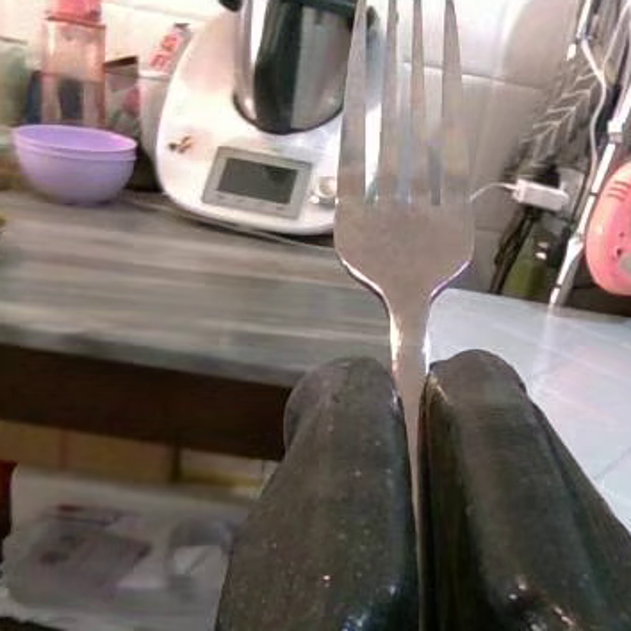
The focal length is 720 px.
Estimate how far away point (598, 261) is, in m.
0.766
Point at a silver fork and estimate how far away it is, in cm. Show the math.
Position in the image: (403, 241)
Opposite edges: (337, 253), (471, 253)
Span in the image = 471 − 337 = 134 px
True span ≈ 2.2 cm
Depth = focal length × true span / span in the image = 720 × 2.2 / 134 = 11.8 cm
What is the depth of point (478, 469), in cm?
6.8
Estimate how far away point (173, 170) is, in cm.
87.1
